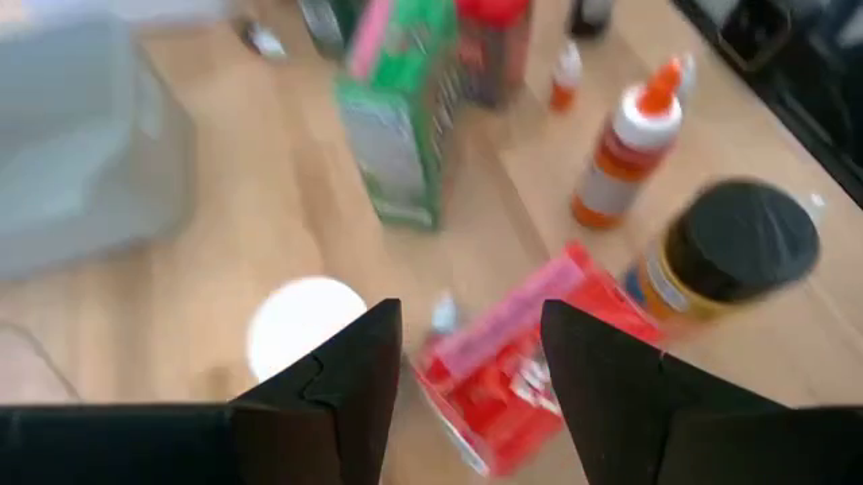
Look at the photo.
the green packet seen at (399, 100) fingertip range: 10.9 cm
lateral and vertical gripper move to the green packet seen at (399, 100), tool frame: left 2.5 cm and up 5.1 cm
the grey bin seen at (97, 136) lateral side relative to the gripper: left
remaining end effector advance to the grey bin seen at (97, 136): 24.9 cm
